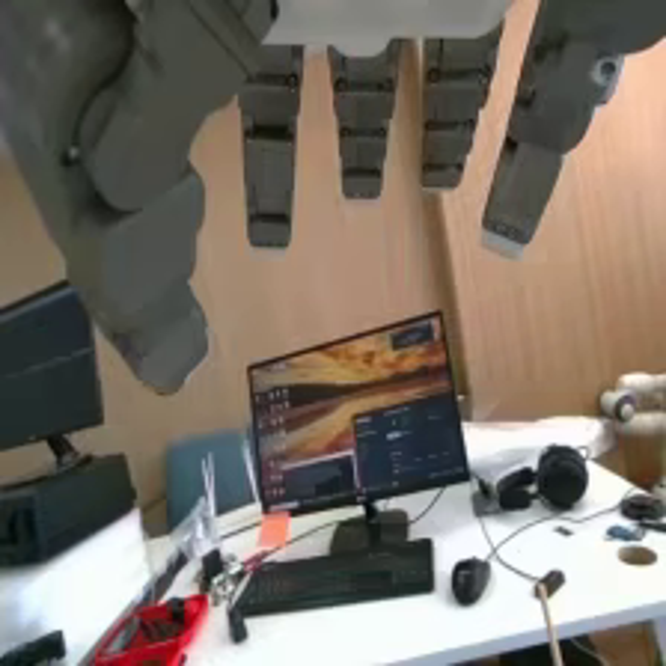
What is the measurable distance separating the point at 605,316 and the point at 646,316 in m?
0.254

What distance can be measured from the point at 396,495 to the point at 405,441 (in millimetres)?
102

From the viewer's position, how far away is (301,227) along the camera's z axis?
272.8cm

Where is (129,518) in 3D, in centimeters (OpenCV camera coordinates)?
(-63.2, 42.9, 122.9)

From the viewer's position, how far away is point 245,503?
2382mm

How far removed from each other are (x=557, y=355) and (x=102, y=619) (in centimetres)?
240.7

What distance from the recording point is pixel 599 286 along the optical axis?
2432 mm

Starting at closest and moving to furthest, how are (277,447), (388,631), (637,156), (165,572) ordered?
(388,631) < (277,447) < (165,572) < (637,156)

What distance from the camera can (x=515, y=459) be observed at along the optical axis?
3.433ft

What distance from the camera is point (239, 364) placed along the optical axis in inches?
107.59

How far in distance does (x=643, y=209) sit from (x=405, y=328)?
225.5 centimetres

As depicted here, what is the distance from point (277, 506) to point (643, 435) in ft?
6.991

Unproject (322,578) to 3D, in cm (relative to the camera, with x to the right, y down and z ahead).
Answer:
(-3.3, 41.3, 90.2)

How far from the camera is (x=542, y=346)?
2.420 metres

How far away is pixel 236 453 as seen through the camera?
2.479 m

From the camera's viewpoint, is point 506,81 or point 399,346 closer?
point 399,346

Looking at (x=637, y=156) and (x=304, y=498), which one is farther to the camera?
(x=637, y=156)

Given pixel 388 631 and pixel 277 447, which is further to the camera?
pixel 277 447

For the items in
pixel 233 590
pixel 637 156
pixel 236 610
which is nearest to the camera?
pixel 236 610

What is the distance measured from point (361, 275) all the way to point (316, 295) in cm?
31.2

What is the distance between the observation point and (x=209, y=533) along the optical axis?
3.829 ft

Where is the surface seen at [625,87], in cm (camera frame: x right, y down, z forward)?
(177.1, -112.9, 248.0)

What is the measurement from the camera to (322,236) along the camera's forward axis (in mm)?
2716
